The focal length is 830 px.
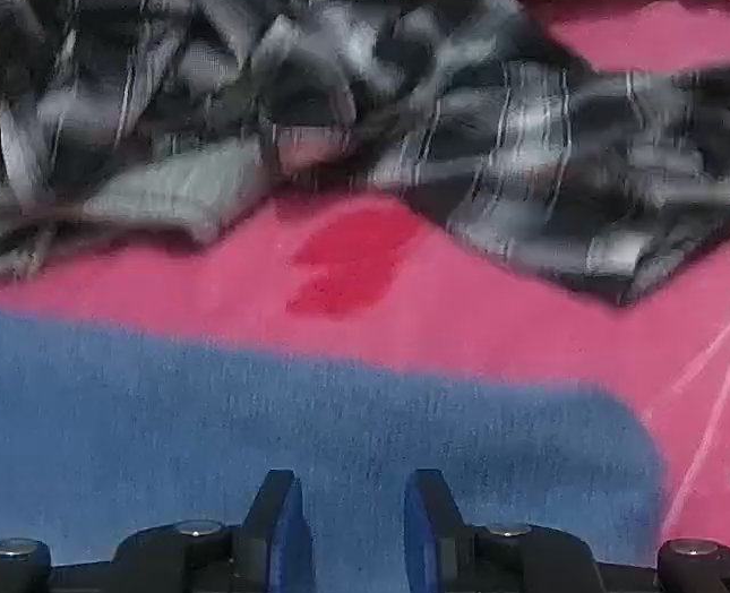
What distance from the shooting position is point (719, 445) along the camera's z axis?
0.198m

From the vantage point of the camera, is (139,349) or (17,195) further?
(17,195)

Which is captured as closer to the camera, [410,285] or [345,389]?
[345,389]

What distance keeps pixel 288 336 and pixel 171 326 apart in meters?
0.050

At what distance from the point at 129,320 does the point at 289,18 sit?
0.151 meters

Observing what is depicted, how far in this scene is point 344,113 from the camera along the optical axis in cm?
35.2

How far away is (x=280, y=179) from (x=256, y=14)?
0.247ft

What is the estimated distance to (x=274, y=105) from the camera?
0.345 m

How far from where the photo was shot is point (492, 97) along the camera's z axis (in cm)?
38.0

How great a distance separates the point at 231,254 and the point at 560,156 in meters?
0.138

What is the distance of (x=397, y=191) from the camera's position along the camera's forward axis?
13.97 inches

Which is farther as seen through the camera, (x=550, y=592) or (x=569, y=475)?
(x=569, y=475)

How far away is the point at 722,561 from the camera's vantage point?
3.47 inches

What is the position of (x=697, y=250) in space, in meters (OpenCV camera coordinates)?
(0.113, -0.015, 0.272)

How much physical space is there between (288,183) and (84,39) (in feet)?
0.387

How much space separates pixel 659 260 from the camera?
0.877 feet

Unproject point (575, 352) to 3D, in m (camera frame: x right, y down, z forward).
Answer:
(0.063, 0.017, 0.249)

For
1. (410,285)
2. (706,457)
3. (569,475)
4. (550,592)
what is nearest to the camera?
(550,592)

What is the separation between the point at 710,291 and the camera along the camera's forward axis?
0.253 m

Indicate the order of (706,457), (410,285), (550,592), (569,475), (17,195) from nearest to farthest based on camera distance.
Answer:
(550,592), (569,475), (706,457), (410,285), (17,195)

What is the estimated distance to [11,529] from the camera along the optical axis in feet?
0.557

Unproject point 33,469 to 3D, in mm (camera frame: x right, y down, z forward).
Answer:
(-75, 39, 180)
